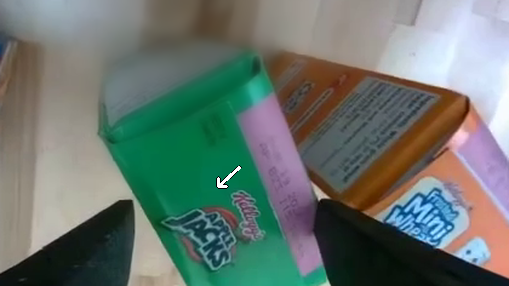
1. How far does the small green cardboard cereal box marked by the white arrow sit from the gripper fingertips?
Around 0.017 metres
